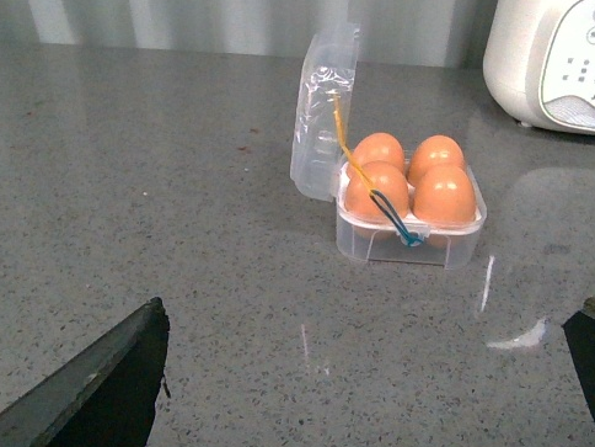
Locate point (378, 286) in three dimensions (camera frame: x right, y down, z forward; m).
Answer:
(0.051, 0.040, 0.309)

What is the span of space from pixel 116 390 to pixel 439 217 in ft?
0.848

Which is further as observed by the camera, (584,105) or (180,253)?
(584,105)

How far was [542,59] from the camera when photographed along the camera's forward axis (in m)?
0.459

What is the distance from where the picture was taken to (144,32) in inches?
30.43

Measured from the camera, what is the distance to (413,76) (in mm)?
692

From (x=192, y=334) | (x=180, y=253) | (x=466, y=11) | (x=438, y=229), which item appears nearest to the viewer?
(x=192, y=334)

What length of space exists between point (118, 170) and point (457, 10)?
0.532 metres

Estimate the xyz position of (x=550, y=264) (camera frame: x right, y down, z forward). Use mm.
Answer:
(175, 28, 330)

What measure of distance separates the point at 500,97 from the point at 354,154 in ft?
0.897

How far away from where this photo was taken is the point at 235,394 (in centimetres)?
24.1

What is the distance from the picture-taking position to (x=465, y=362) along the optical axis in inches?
10.16

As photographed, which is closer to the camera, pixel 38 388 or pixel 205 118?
pixel 38 388

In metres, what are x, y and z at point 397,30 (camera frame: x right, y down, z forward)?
(0.150, -0.288, 0.717)

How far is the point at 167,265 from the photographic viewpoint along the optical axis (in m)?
0.325

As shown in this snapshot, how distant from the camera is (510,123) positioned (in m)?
0.545

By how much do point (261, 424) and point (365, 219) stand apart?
14.0 cm

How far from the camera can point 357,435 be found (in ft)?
0.733

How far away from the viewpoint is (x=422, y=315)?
287 millimetres

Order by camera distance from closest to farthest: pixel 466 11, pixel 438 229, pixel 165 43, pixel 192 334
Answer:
pixel 192 334, pixel 438 229, pixel 466 11, pixel 165 43

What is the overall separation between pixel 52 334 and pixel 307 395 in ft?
0.474

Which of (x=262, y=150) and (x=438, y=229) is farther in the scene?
(x=262, y=150)

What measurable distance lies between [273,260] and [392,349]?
0.336 ft
